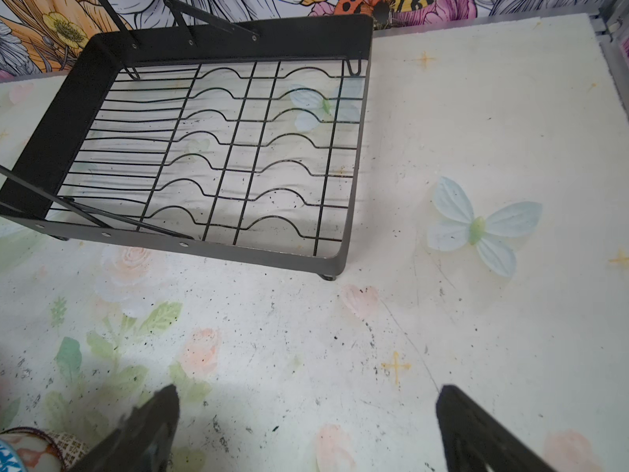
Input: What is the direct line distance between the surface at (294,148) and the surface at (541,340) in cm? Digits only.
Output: 30.4
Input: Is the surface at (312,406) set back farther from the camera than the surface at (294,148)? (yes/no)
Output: no
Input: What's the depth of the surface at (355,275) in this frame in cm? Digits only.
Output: 27.8
